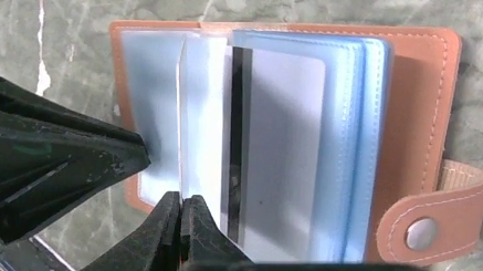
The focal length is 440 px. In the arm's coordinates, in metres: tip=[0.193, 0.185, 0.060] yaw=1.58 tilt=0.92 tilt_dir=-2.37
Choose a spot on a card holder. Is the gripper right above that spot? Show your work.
Card holder: at (428, 199)
Where the gripper would land: (247, 174)
Offset right in the image ≈ 0.067 m
Offset up in the image ≈ 0.011 m, ignoring height (the point only appears below the landing spot because of the viewpoint)
Image right, in the arm's axes = (cos(yaw), sin(yaw)) = (cos(1.58), sin(1.58)) = (-0.009, 1.000)
Image up, in the arm's axes = (-sin(yaw), cos(yaw)) = (-1.000, -0.009)
Move = offset right × image right + offset up × image up = 0.067 × (-0.009, 1.000) + 0.011 × (-1.000, -0.009) = (-0.012, 0.067) m
Target = tip + move = (0.193, 0.185) + (-0.012, 0.067) = (0.181, 0.252) m
Length of the move = √((-0.012)² + 0.067²) = 0.068 m
Lined up (within 0.02 m)? 0.068 ≥ 0.02, so no
